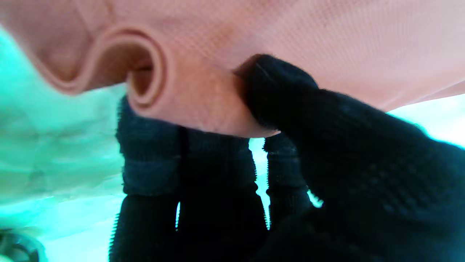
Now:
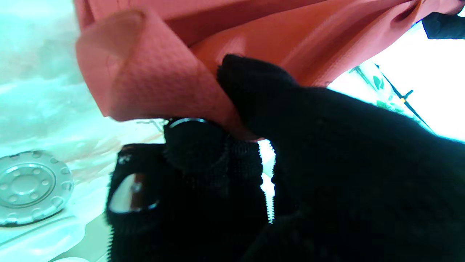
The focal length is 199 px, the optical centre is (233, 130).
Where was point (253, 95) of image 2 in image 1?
moved
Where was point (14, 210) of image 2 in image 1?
out of view
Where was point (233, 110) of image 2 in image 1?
moved
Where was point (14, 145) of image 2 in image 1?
out of view
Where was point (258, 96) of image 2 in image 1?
moved
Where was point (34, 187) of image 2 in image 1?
out of view
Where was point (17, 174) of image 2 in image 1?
out of view
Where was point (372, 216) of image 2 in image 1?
on the gripper
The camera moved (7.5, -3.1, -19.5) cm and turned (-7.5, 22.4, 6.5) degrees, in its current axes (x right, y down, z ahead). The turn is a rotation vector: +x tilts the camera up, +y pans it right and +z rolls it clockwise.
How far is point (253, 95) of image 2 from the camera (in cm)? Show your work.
Same point in image 1: it moved, so can't triangulate
Depth by eye ≈ 8.1 cm
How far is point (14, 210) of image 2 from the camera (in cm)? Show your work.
Same point in image 1: out of view, so can't triangulate
Depth by eye ≈ 13.8 cm
